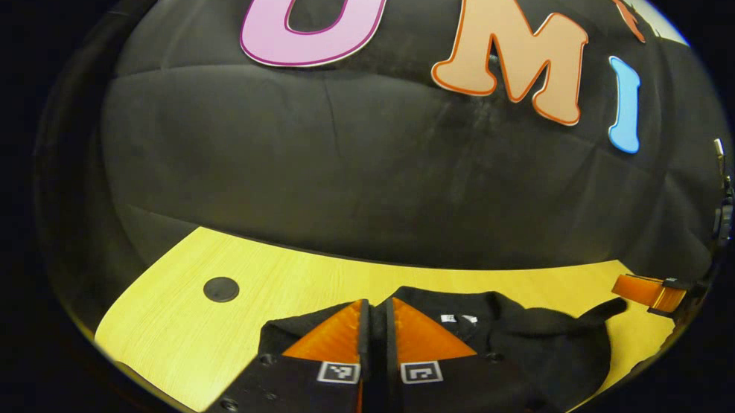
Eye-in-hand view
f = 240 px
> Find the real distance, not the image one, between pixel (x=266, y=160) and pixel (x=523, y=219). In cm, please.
46.8 cm.
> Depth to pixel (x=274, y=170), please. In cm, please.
35.0 cm.
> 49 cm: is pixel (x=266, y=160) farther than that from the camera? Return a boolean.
False
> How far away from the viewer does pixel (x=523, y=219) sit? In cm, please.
37.5 cm.
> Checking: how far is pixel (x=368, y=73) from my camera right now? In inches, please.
11.5 in.
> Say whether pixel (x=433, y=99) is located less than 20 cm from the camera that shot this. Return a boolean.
False
